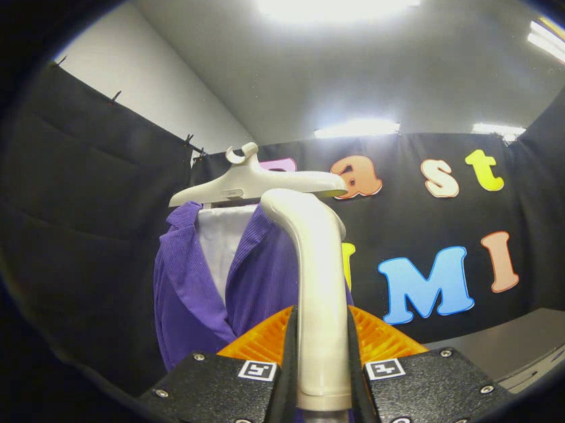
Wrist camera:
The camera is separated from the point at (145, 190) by 93cm.
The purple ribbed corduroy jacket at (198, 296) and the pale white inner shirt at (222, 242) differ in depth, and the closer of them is the purple ribbed corduroy jacket.
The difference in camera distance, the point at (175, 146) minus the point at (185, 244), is 86cm.
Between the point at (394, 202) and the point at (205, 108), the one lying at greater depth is the point at (205, 108).
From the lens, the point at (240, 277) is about 31cm away.
